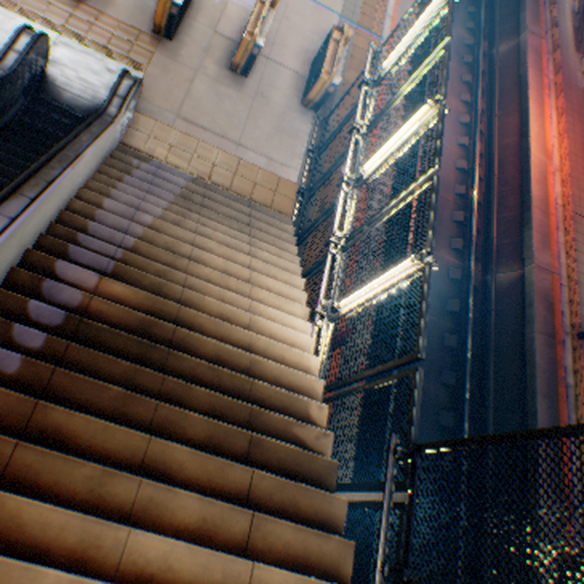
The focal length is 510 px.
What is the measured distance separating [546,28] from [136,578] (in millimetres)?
22330

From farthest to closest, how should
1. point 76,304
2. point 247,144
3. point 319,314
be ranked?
point 247,144, point 319,314, point 76,304

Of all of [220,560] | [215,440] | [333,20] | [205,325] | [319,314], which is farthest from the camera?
[333,20]

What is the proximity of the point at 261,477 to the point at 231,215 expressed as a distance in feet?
19.6

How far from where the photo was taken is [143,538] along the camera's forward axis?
393 cm

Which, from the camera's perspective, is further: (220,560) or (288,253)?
(288,253)

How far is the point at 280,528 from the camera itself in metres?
4.63

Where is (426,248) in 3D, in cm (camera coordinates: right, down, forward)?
(153, -53, 604)

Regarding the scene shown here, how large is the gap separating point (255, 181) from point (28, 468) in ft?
27.6

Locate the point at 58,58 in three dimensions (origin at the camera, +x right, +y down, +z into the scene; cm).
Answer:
(-502, -501, 1024)

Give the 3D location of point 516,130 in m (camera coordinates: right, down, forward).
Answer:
(7.29, -5.39, 17.08)

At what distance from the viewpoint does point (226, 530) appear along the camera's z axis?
4434 mm

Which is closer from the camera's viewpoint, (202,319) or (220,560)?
(220,560)

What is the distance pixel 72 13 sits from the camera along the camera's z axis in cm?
1076

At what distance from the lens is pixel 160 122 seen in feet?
35.4

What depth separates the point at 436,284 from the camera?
14.3m

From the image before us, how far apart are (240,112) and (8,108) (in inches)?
199

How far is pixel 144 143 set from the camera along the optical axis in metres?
10.5

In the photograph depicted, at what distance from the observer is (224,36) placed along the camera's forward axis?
1244 cm

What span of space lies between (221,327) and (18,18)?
8.78 metres

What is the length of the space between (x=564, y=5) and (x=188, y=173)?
737 inches

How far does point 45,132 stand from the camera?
9.59 meters

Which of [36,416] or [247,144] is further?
[247,144]
